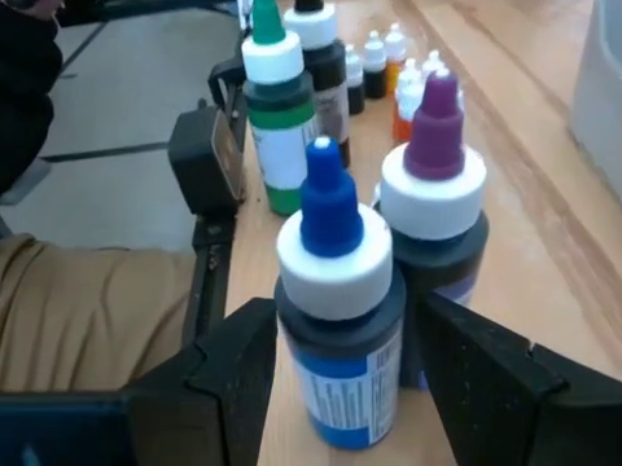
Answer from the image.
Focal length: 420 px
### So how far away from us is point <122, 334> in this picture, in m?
0.498 metres.

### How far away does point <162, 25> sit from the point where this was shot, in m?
3.010 metres.

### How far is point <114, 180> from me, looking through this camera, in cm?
169.2 centimetres.

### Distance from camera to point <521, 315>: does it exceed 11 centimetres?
Yes.

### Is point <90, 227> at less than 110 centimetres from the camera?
No.

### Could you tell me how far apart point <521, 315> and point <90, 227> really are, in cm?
158.6 centimetres.

